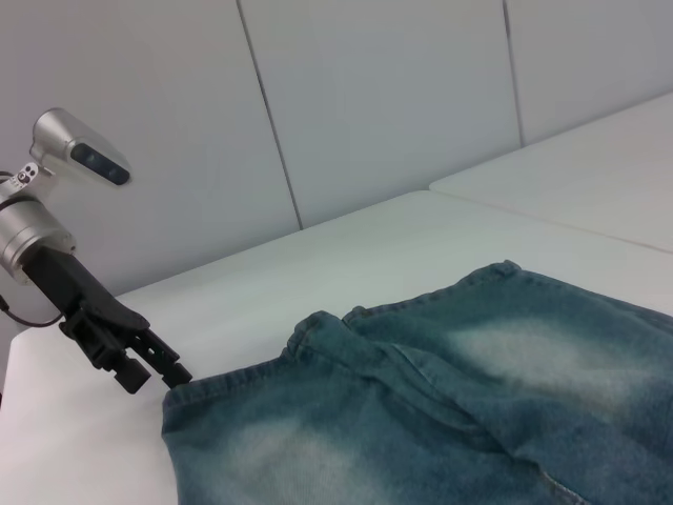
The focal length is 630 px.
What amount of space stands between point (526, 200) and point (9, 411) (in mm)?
608

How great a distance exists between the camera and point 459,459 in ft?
1.233

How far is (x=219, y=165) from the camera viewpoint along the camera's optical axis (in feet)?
2.765

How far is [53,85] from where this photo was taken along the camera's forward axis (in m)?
0.744

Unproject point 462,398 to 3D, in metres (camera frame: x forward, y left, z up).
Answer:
(0.399, -0.074, -0.090)

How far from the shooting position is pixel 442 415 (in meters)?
0.404

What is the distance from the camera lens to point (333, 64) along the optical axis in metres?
0.854

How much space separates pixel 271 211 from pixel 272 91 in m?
0.164

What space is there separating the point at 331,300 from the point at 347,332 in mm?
129

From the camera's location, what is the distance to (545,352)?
44.5 cm

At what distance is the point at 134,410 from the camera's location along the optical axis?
539 millimetres

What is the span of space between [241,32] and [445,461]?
60.9 cm

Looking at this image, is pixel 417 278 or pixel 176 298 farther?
pixel 176 298

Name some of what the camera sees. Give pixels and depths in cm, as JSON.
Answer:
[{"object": "shorts", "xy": [442, 422], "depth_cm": 40.1}]

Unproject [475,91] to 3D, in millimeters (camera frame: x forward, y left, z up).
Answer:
(942, -196, 241)

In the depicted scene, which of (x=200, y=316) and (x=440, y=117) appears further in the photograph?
(x=440, y=117)

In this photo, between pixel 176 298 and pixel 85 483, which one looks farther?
pixel 176 298

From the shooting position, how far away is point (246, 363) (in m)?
0.567
